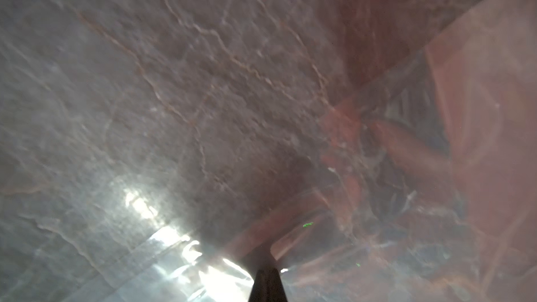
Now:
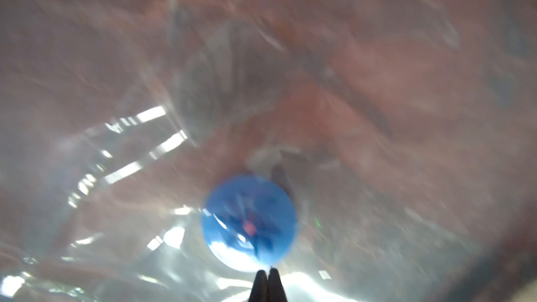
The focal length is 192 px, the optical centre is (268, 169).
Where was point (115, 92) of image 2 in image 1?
out of view
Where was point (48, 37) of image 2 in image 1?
[356, 275]
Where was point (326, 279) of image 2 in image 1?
out of view
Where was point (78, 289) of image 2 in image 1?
out of view
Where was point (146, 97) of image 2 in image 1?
out of view
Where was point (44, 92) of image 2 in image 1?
out of view
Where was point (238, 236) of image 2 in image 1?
out of view
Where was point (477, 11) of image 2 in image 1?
out of view
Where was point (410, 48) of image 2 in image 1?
out of view
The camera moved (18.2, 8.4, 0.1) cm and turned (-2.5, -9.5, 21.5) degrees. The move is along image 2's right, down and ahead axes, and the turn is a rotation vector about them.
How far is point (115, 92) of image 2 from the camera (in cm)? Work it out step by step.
Same point in image 1: out of view, so can't triangulate
Estimated depth ~ 9.8 cm
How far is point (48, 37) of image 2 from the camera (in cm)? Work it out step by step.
Same point in image 1: (356, 275)
Lens distortion: small, but non-square pixels can throw off triangulation
Estimated depth ~ 9.1 cm
